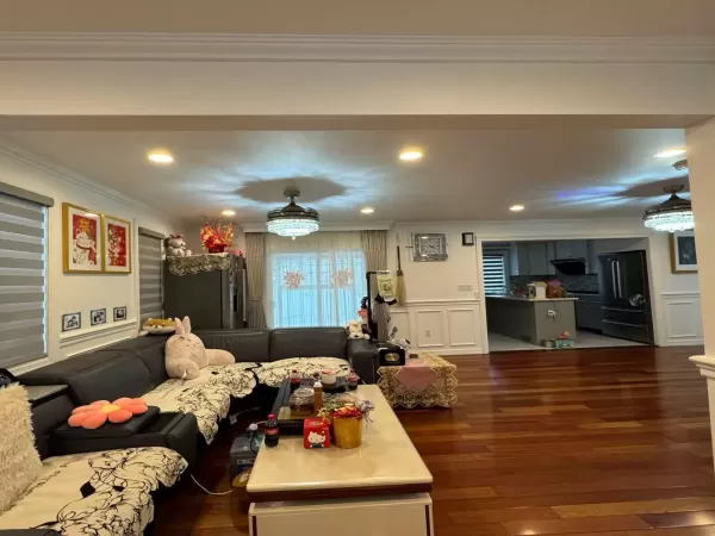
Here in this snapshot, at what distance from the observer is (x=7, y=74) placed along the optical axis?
1.26m

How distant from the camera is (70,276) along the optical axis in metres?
2.81

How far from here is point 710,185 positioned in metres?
1.62

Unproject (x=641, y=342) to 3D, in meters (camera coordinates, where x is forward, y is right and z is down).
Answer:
(7.04, 5.02, 1.33)

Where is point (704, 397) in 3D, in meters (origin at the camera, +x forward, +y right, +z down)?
(3.95, 3.41, 1.28)

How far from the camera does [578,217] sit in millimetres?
6482

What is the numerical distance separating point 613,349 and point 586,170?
14.3ft

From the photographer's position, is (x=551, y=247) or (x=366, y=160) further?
(x=551, y=247)

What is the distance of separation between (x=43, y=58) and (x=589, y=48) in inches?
80.3

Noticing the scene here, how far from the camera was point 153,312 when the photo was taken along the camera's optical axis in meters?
4.24

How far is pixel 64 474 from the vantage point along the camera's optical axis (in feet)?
5.18

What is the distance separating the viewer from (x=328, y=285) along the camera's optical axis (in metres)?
6.10

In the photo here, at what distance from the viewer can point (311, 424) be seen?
175cm

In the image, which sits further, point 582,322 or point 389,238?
point 582,322

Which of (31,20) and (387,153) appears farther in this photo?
(387,153)

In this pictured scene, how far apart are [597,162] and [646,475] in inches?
91.3

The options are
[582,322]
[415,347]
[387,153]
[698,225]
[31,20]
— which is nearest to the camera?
[31,20]

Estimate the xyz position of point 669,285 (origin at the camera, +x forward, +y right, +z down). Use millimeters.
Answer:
(6749, 5249, 294)

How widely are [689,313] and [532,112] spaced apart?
288 inches

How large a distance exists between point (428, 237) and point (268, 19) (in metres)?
5.36

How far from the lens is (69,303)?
2787 mm

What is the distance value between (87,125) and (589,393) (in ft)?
16.1

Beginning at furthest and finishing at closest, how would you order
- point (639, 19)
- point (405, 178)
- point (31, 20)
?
1. point (405, 178)
2. point (639, 19)
3. point (31, 20)
